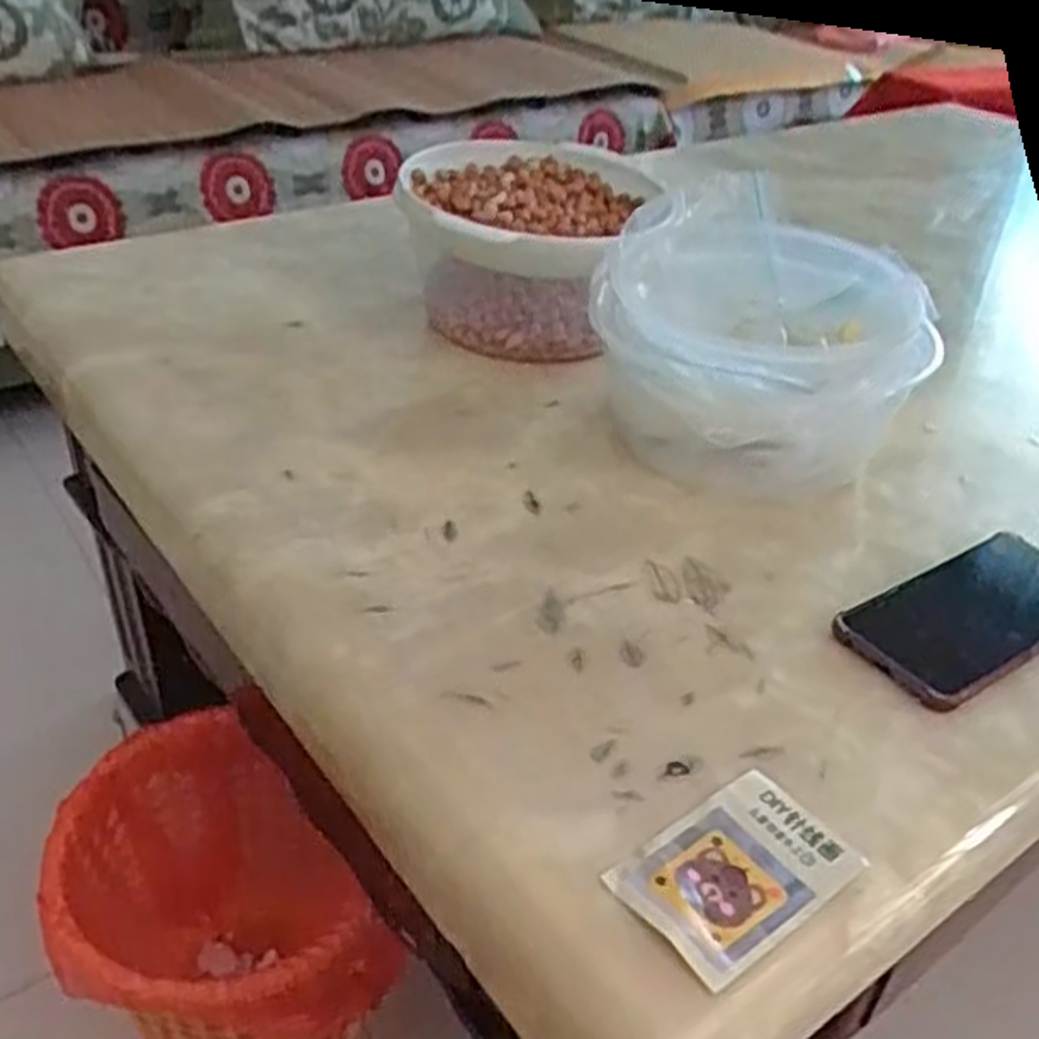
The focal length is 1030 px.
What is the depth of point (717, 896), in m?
0.431
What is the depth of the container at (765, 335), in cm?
71.8
